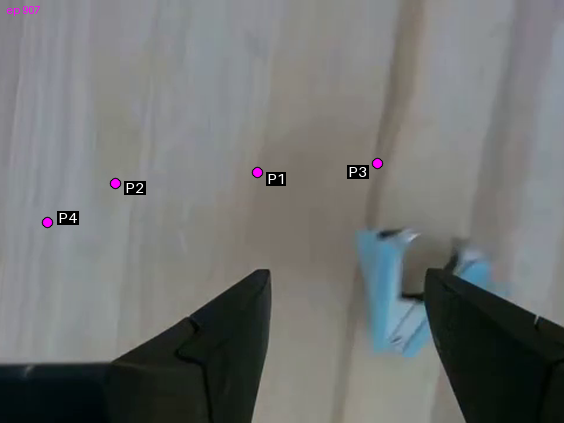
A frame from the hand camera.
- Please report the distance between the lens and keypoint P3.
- About 157 mm
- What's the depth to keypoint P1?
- About 156 mm
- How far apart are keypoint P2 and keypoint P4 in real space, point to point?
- About 30 mm
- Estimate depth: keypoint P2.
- About 154 mm
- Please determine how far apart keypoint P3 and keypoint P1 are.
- About 50 mm
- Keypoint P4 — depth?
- About 154 mm
